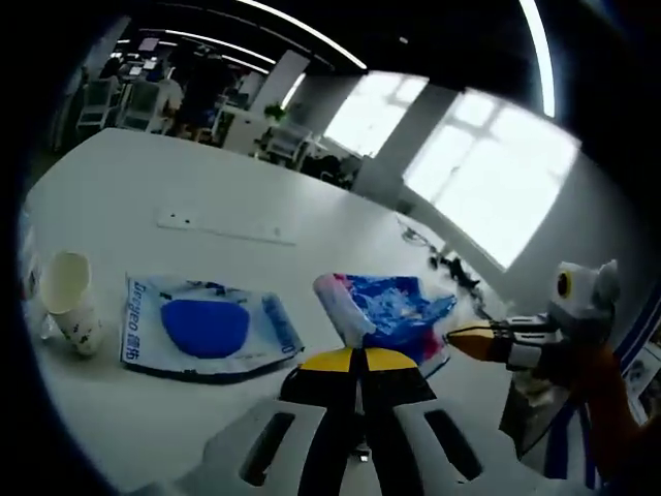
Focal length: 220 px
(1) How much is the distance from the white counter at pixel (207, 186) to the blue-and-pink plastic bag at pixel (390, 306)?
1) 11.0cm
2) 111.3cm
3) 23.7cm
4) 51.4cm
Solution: 4
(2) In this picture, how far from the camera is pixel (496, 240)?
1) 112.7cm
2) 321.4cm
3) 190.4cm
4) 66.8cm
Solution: 3
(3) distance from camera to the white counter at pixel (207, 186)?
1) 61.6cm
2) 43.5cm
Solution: 2
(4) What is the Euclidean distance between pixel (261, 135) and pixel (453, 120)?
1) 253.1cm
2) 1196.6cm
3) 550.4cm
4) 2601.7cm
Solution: 1
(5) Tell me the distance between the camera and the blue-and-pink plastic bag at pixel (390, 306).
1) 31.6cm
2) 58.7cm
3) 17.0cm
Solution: 3
